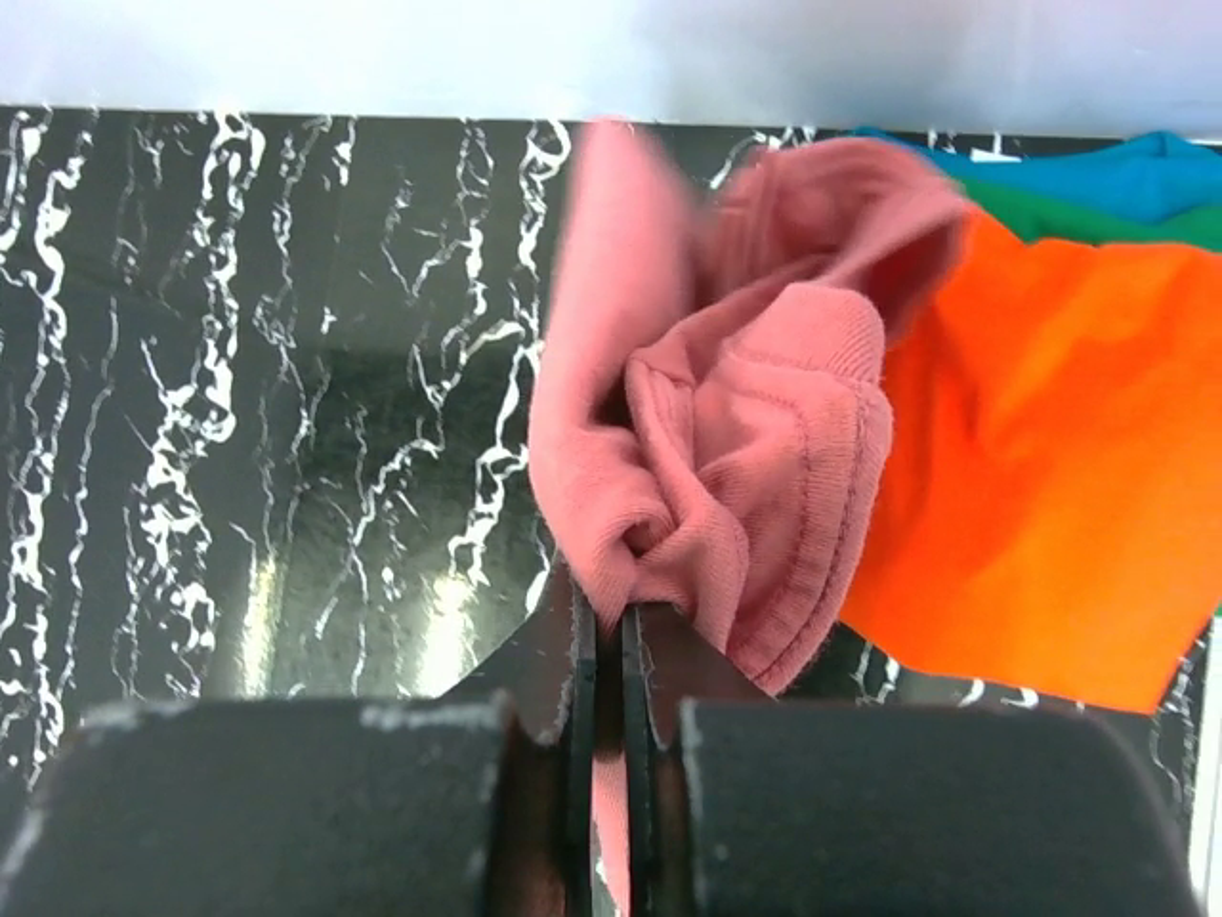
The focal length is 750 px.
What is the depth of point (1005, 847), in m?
0.030
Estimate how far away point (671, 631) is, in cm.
9.8
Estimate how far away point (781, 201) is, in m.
0.171
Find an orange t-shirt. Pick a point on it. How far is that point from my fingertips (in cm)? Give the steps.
Where the fingertips would meet: pixel (609, 564), depth ≈ 14.9 cm
Orange t-shirt: pixel (1045, 535), depth ≈ 31.5 cm
Ahead = object depth - fingertip depth = 31.5 - 14.9 = 16.6 cm
Right of the fingertips ≈ 18.3 cm
Down from the fingertips ≈ 1.0 cm
Distance = √(ahead² + right² + down²) = √(16.6² + 18.3² + 1.0²) = 24.7 cm
